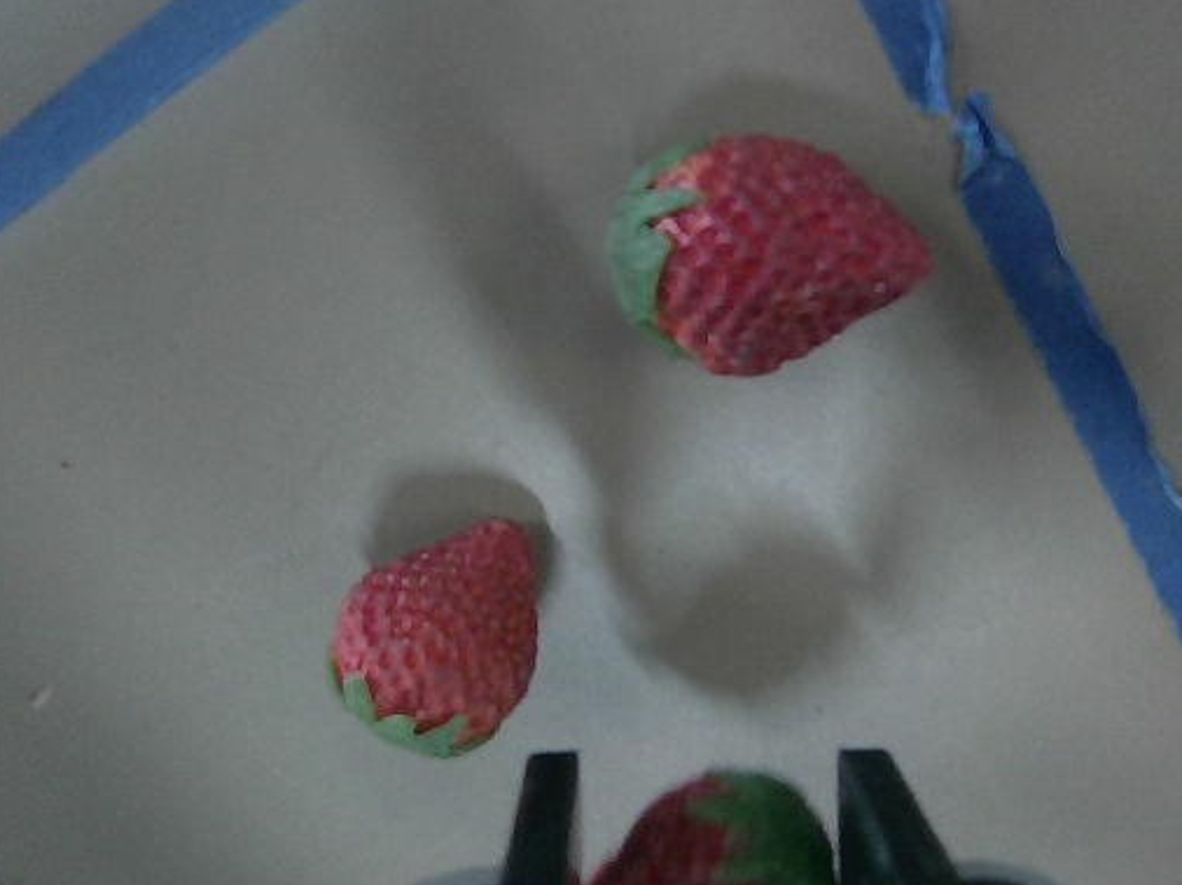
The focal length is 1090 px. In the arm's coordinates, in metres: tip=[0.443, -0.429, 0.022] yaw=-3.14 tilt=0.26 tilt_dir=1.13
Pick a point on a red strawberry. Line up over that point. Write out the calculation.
Red strawberry: at (748, 246)
Spot straight below the gripper: (714, 706)
Error right in the image: about 0.005 m
Error up in the image: about 0.085 m
Image right, in the arm's axes = (cos(yaw), sin(yaw)) = (cos(-3.14), sin(-3.14)) = (-1.000, -0.002)
Image up, in the arm's axes = (-sin(yaw), cos(yaw)) = (0.002, -1.000)
Move = error right * image right + error up * image up = 0.005 * (-1.000, -0.002) + 0.085 * (0.002, -1.000) = (-0.005, -0.085) m
Goal = tip + move = (0.443, -0.429) + (-0.005, -0.085) = (0.438, -0.514) m
Length of the move = sqrt((-0.005)^2 + (-0.085)^2) = 0.085 m
Lined up already (within 0.02 m)? 0.085 >= 0.02, so no
